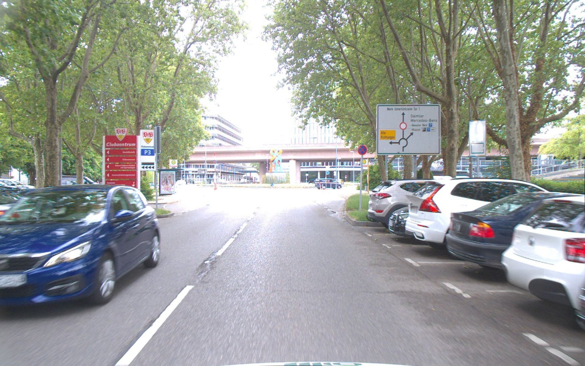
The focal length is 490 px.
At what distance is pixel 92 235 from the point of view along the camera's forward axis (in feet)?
20.8

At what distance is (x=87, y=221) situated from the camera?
671cm

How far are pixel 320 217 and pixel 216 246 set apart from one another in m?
9.69

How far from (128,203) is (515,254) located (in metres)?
5.59

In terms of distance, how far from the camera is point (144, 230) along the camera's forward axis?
8.07 m

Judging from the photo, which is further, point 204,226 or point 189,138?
point 189,138

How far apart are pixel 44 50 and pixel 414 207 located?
11708 mm

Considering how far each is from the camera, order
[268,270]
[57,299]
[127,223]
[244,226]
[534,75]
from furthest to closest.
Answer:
1. [534,75]
2. [244,226]
3. [268,270]
4. [127,223]
5. [57,299]

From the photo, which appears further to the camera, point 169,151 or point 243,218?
point 169,151

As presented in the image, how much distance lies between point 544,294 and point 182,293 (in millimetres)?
4547

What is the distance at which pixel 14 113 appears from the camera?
42.0 m

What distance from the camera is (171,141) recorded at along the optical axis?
65.1m

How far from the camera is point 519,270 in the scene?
592 centimetres

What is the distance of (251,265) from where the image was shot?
29.4 ft

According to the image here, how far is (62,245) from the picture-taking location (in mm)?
6138

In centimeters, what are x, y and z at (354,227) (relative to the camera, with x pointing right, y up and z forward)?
(192, -153, 1662)

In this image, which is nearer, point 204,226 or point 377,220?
point 377,220

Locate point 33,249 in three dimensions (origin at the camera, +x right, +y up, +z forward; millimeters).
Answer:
(-3260, -815, 6069)

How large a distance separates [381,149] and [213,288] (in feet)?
44.5

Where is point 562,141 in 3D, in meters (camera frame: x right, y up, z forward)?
(32.47, 4.46, 60.21)

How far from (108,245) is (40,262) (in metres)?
0.81

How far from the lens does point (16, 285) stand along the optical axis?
5907 mm

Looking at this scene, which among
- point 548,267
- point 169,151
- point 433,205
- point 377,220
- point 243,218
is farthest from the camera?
point 169,151
